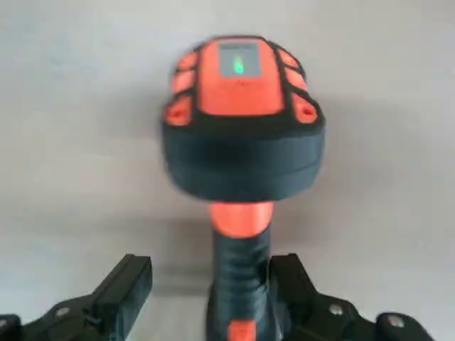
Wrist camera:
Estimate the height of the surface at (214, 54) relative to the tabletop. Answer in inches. about 1.4 inches
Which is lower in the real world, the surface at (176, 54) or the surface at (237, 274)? the surface at (176, 54)
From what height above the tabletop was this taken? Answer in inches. about 7.3 inches
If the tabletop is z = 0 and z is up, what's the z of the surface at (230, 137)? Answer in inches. about 3.5 inches
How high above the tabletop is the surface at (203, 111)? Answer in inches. about 3.0 inches
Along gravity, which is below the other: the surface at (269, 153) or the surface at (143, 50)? the surface at (143, 50)
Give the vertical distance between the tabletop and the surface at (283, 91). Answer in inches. about 2.6 inches
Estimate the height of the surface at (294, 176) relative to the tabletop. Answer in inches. about 3.4 inches
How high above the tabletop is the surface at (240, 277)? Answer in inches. about 2.8 inches
